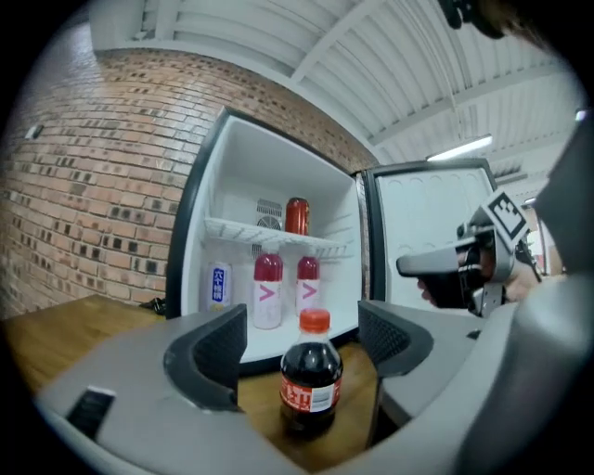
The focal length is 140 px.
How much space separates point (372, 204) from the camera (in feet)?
1.13

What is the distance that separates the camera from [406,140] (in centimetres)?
165.7

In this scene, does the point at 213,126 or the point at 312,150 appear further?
the point at 312,150

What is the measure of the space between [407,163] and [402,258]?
32.8 centimetres

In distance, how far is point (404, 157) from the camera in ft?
6.57

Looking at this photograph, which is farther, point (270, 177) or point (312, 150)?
point (270, 177)

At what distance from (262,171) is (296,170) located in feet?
0.32

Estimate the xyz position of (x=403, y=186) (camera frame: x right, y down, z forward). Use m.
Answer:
(0.286, -0.136, 0.319)

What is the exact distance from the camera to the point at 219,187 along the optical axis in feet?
1.18

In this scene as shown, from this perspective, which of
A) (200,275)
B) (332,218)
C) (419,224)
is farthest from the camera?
(332,218)

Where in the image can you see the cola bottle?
[311, 390]

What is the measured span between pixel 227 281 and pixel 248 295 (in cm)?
14.8

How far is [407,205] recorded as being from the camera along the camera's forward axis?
30.7cm

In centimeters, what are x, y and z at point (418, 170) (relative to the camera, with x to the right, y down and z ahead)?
(33.3, -18.6, 29.8)

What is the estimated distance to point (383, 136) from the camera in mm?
1621

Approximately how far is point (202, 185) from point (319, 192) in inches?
14.85

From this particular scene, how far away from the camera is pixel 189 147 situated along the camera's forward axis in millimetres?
498

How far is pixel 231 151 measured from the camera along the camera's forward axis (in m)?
0.29
